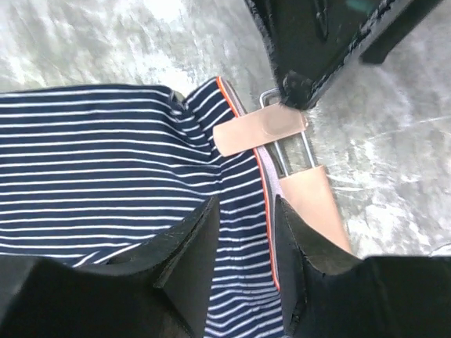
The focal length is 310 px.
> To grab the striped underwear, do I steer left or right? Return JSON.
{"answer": "left"}
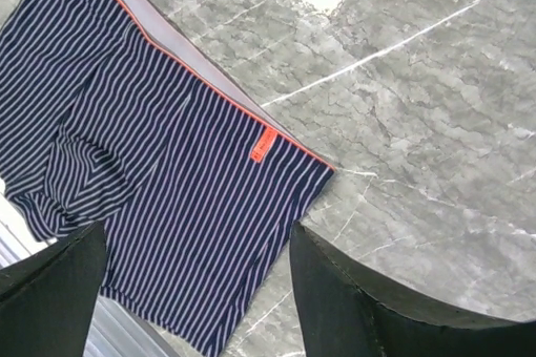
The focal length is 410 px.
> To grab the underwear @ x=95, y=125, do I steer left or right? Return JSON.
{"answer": "left"}
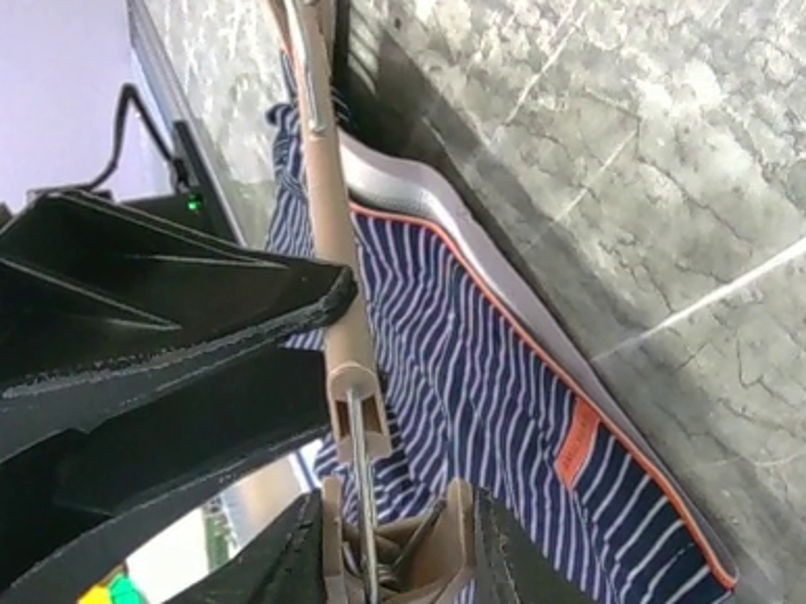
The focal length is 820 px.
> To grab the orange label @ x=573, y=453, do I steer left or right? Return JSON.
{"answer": "right"}
